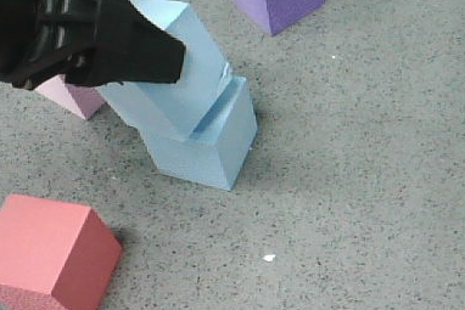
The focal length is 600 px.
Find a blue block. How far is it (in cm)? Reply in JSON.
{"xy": [207, 159], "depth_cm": 41.8}
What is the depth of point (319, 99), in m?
0.484
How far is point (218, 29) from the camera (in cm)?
53.6
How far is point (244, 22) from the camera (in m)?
0.538
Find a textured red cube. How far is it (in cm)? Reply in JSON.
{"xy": [45, 260], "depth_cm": 36.7}
